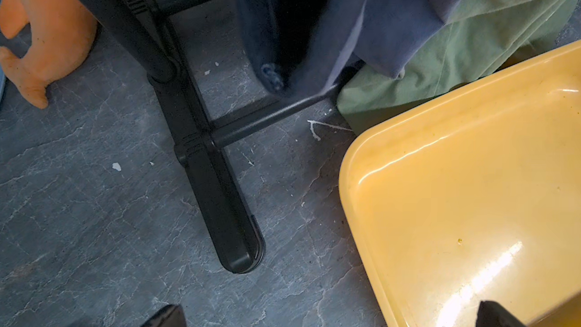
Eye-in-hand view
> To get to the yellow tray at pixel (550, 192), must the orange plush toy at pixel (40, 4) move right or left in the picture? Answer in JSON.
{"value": "right"}
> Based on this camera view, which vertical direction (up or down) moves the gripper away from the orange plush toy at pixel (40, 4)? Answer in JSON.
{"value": "down"}
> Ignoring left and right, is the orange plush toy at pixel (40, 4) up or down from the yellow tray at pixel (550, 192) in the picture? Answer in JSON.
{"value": "up"}
